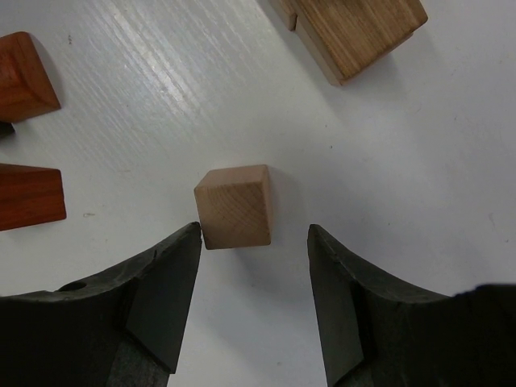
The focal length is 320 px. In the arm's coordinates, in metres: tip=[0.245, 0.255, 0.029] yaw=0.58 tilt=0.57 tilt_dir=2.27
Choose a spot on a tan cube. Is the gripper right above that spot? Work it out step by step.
Tan cube: at (231, 195)
Going straight down, the gripper lands at: (253, 231)
Error right in the picture ≈ -0.008 m
Error up in the picture ≈ 0.021 m
Picture right, in the arm's axes = (cos(yaw), sin(yaw)) = (cos(0.58), sin(0.58)) = (0.836, 0.548)
Picture up, in the arm's axes = (-sin(yaw), cos(yaw)) = (-0.548, 0.836)
Move = error right × picture right + error up × picture up = -0.008 × (0.836, 0.548) + 0.021 × (-0.548, 0.836) = (-0.018, 0.013) m
Target = tip + move = (0.245, 0.255) + (-0.018, 0.013) = (0.227, 0.268) m
Length of the move = √((-0.018)² + 0.013²) = 0.022 m
Lined up (within 0.02 m)? 0.022 ≥ 0.02, so no
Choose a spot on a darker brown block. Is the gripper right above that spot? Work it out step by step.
Darker brown block: at (31, 189)
Going straight down, the gripper lands at: (253, 231)
Error right in the picture ≈ -0.117 m
Error up in the picture ≈ 0.015 m
Picture right, in the arm's axes = (cos(yaw), sin(yaw)) = (cos(0.58), sin(0.58)) = (0.836, 0.548)
Picture up, in the arm's axes = (-sin(yaw), cos(yaw)) = (-0.548, 0.836)
Move = error right × picture right + error up × picture up = -0.117 × (0.836, 0.548) + 0.015 × (-0.548, 0.836) = (-0.106, -0.052) m
Target = tip + move = (0.245, 0.255) + (-0.106, -0.052) = (0.139, 0.203) m
Length of the move = √((-0.106)² + (-0.052)²) = 0.118 m
Lined up (within 0.02 m)? 0.118 ≥ 0.02, so no
